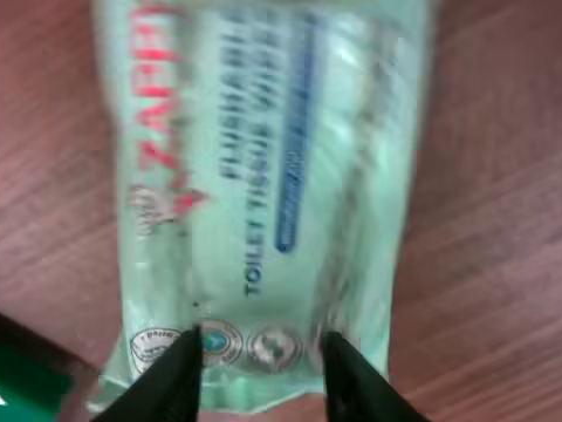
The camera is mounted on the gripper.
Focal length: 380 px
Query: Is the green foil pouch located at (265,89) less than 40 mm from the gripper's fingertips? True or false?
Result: False.
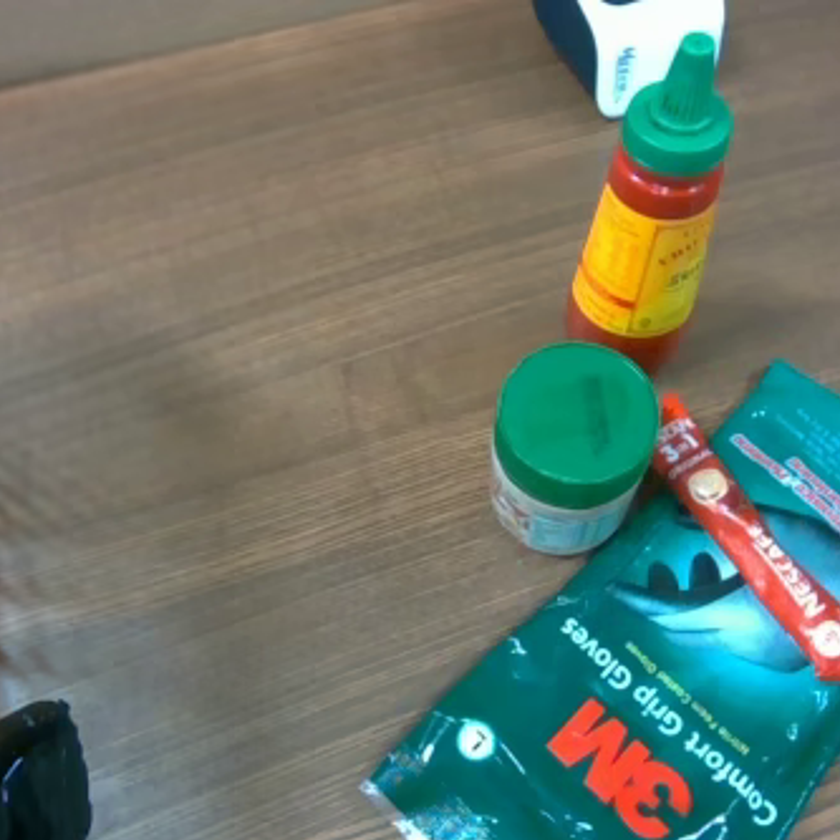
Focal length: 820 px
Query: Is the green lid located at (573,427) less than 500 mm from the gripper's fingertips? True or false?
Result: True.
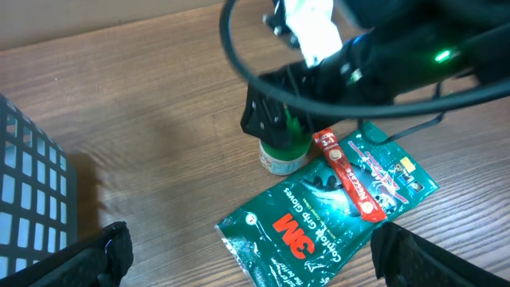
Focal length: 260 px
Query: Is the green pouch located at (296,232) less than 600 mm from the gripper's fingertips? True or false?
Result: True.
